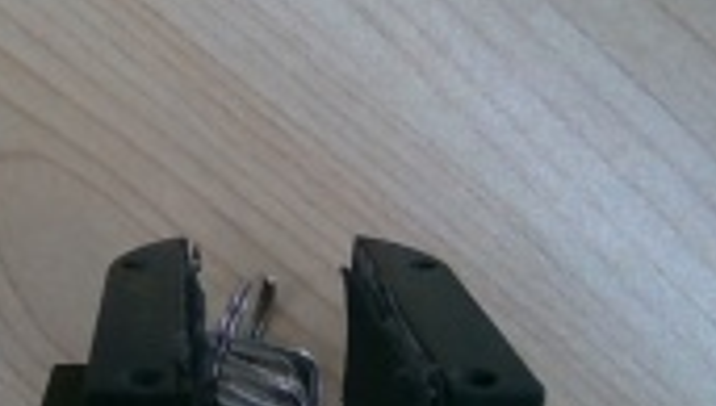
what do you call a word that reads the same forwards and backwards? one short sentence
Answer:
a word like that is called a palindrome.
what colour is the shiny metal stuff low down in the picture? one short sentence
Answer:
the shiny metal stuff is silver.
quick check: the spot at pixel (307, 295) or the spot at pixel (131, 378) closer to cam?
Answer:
spot at pixel (131, 378)
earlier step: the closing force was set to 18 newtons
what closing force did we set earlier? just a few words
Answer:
18 newtons
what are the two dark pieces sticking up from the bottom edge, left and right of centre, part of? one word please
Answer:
gripper
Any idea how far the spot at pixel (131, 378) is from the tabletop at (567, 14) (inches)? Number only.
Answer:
3.7
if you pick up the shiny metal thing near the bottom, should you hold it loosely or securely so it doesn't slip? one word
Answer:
securely
